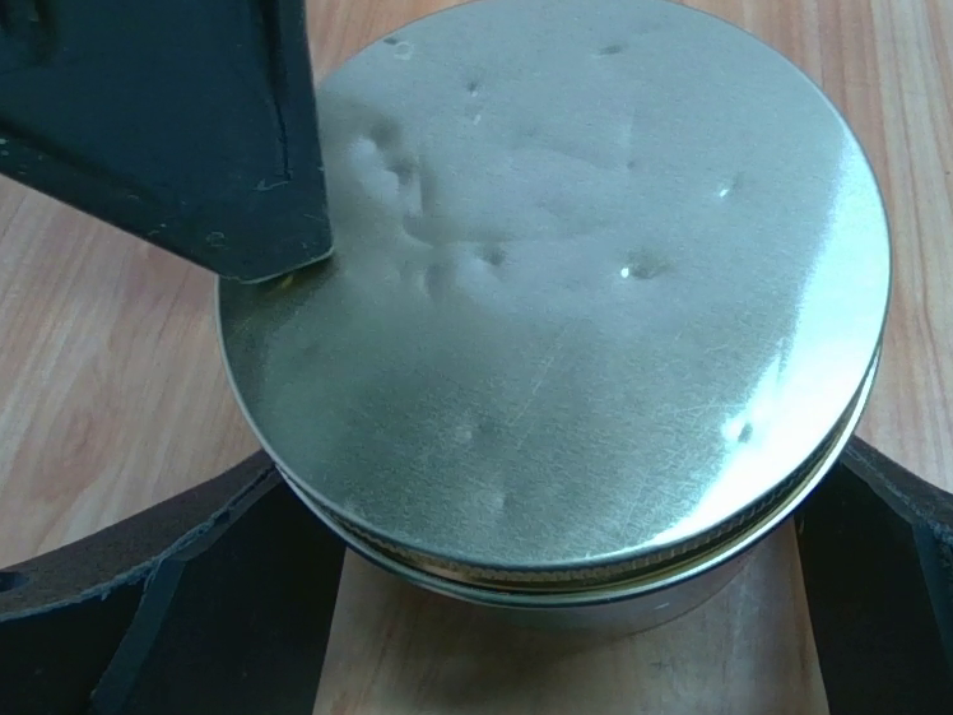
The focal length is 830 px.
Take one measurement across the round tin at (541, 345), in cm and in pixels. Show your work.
Real size: about 8.2 cm
Opposite edges: (420, 584), (710, 16)
Apparent size = sqrt((710 - 420)^2 + (584 - 16)^2) = 638 px
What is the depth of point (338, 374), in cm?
9.1
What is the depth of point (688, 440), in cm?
8.6
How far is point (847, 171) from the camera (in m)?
0.10
